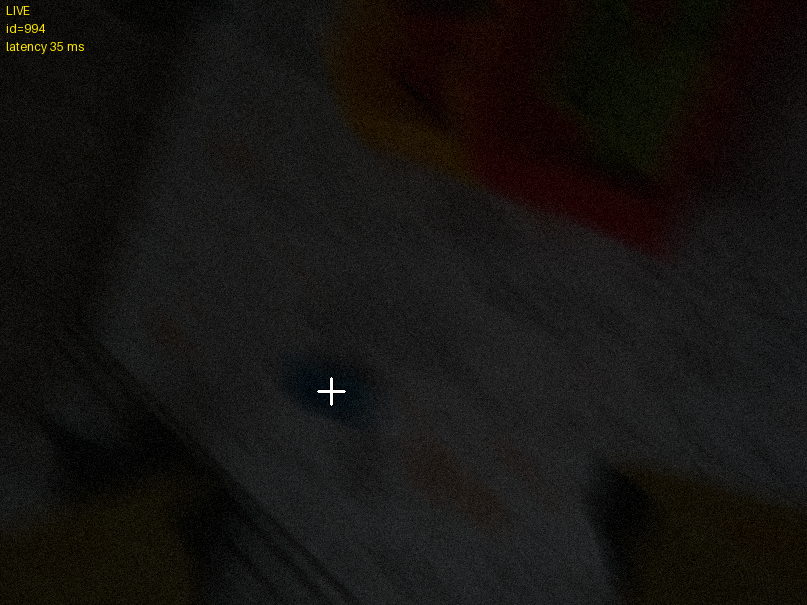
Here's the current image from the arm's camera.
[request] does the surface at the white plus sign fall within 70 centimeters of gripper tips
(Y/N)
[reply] Y.
